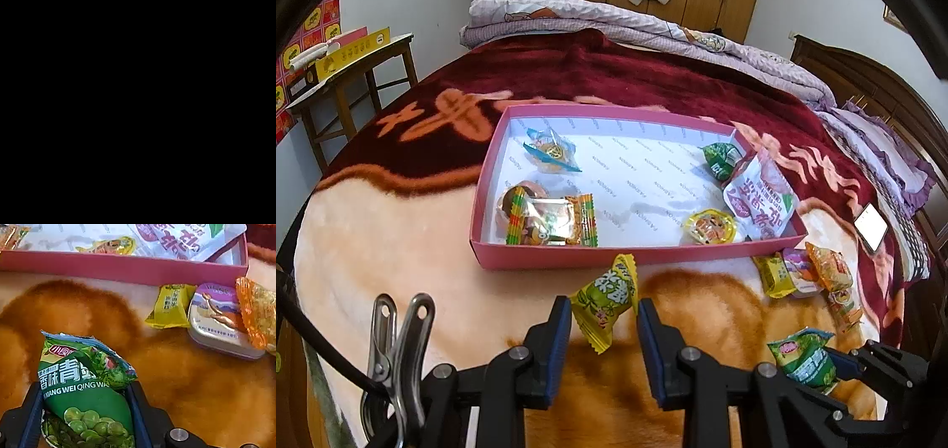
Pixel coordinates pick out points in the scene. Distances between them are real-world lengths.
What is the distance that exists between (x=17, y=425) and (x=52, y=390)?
2.5cm

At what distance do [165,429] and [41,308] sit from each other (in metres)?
0.143

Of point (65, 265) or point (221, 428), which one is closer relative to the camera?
point (221, 428)

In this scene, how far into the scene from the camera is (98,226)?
238 mm

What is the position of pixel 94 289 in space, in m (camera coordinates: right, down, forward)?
(-0.034, -0.037, 0.192)

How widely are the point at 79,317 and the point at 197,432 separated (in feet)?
0.374

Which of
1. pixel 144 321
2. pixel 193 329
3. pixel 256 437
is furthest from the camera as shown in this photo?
pixel 144 321

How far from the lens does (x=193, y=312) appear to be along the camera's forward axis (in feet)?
0.512

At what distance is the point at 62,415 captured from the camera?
3.63 inches

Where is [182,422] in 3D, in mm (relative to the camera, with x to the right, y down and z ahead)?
(27, 49, 134)

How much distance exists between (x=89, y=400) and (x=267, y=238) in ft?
0.796

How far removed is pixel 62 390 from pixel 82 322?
3.35 inches

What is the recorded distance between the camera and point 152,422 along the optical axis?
0.281 feet

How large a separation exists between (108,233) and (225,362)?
0.164m

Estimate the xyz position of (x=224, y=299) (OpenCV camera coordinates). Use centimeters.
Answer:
(5.9, -2.3, 16.0)

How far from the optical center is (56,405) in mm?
95

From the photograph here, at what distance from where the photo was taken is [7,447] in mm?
65

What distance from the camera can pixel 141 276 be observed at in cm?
18.2

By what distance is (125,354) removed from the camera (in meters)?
0.160

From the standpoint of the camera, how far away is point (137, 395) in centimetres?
10.0

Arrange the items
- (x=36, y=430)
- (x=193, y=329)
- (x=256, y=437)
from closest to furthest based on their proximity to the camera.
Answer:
(x=36, y=430)
(x=256, y=437)
(x=193, y=329)

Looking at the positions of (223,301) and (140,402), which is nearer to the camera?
(140,402)

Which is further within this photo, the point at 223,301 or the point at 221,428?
the point at 223,301
